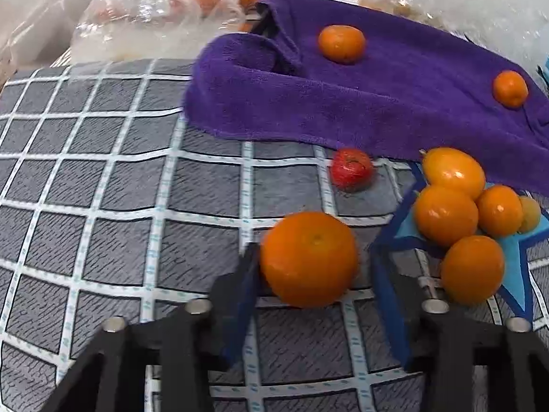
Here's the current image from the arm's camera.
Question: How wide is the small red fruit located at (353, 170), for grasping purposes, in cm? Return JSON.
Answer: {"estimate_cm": 2.3}

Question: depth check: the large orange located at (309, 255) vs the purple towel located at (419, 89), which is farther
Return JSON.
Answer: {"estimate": "purple towel"}

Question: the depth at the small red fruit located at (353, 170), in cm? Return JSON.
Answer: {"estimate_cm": 14.7}

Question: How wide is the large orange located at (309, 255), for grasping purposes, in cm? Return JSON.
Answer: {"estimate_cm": 3.6}

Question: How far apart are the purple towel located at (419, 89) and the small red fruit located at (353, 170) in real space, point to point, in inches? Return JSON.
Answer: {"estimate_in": 5.6}

